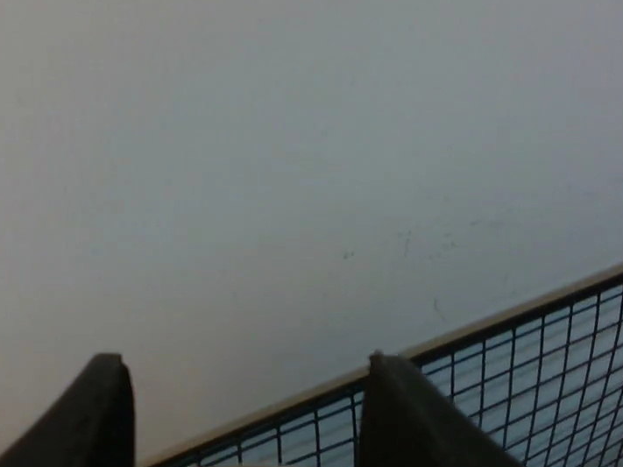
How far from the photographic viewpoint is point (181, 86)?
0.614ft

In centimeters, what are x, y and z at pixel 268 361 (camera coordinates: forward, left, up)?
(24.2, 1.3, -3.9)

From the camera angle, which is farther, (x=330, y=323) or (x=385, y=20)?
(x=330, y=323)

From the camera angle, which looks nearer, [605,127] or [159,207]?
[159,207]

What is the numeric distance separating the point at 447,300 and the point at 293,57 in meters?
0.11

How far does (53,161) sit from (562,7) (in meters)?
0.15

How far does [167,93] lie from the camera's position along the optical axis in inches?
7.32

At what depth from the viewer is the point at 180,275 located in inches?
8.29

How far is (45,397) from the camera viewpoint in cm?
20.8

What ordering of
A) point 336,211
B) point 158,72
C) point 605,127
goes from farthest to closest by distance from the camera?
point 605,127 > point 336,211 > point 158,72

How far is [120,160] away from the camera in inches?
7.38

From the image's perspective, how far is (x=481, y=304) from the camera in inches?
11.32

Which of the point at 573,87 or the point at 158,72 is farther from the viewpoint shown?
the point at 573,87

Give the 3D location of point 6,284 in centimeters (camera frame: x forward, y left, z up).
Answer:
(18.8, 7.4, -1.2)

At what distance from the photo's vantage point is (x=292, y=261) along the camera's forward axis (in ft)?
0.75

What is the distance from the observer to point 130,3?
0.17m

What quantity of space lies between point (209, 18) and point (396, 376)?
0.11 m

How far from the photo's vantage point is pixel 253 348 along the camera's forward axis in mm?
236

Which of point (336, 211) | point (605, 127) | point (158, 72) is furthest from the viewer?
point (605, 127)

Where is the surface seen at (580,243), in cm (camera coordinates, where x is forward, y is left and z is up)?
(30.1, -9.8, -0.3)

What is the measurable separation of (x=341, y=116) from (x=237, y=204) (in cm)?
3.7

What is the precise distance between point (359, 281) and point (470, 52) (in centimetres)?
7.5

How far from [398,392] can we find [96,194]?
0.11 metres
